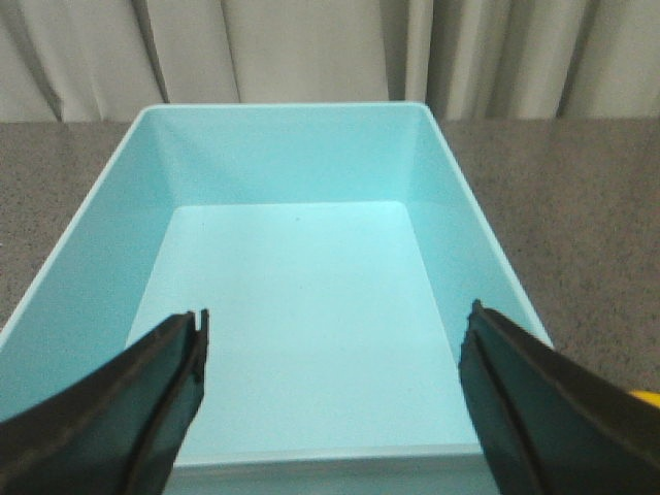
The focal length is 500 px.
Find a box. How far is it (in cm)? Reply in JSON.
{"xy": [326, 229], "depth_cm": 45.8}
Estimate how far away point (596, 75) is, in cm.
64.2
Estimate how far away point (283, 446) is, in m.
0.29
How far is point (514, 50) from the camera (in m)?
0.65
